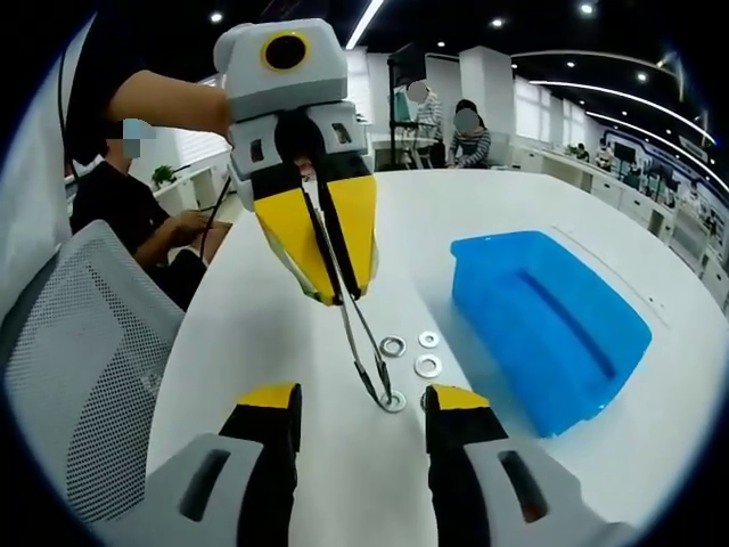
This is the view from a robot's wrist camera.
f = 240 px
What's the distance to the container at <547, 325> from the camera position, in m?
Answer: Roughly 0.163 m from the viewpoint.
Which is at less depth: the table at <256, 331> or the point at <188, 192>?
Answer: I'd say the table at <256, 331>.
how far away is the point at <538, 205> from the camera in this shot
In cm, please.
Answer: Close to 41.4 cm.
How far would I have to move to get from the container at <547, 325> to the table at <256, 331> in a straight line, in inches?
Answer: Looks like 10.0 in.
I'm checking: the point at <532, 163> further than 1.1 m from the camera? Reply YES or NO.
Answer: YES
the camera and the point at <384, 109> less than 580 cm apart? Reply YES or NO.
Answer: YES
